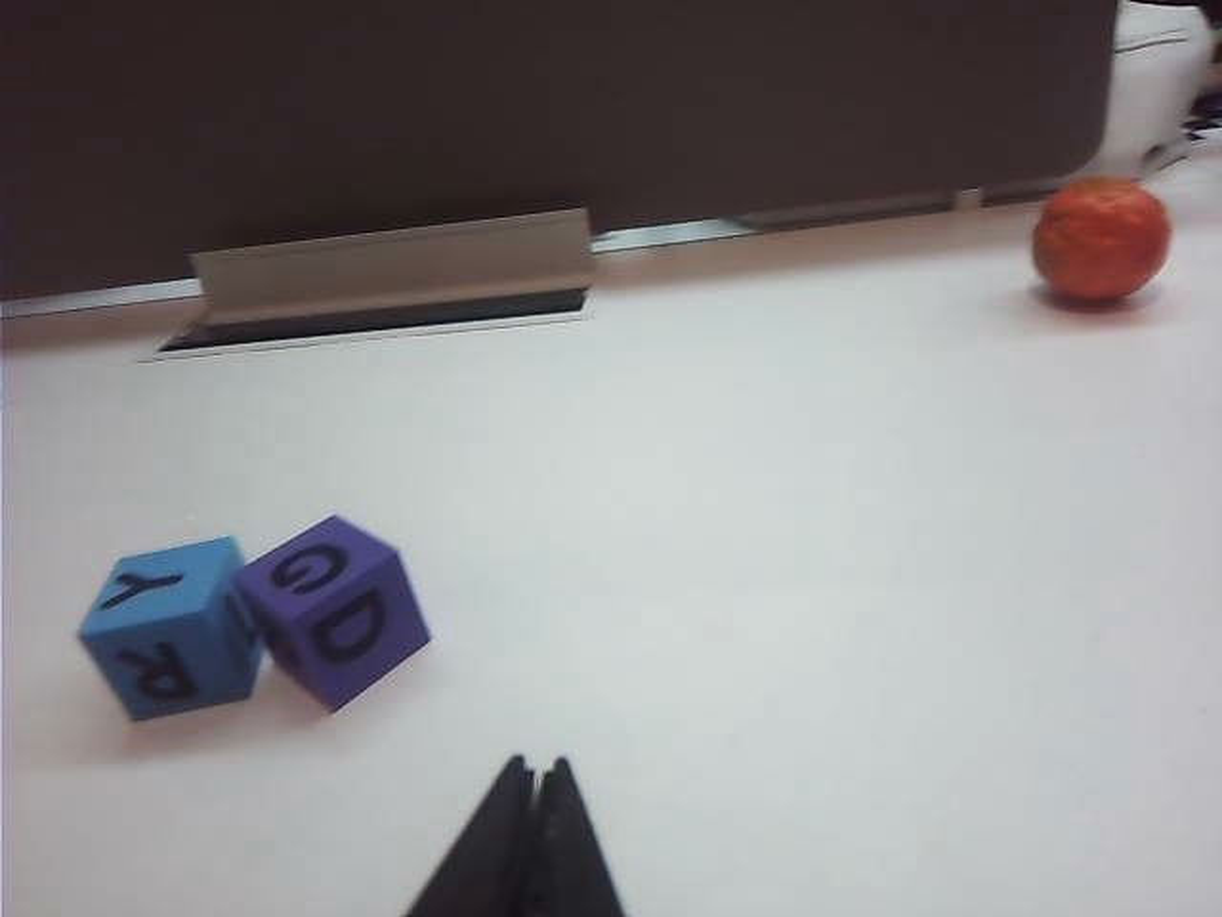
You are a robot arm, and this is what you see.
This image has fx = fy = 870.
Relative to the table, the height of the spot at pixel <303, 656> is 31 millimeters.
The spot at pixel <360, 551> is 50 millimeters above the table.
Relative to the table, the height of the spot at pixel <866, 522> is 0 millimeters.
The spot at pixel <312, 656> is 31 millimeters above the table.
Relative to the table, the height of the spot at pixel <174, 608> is 50 millimeters.
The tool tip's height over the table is 175 millimeters.
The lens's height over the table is 254 millimeters.
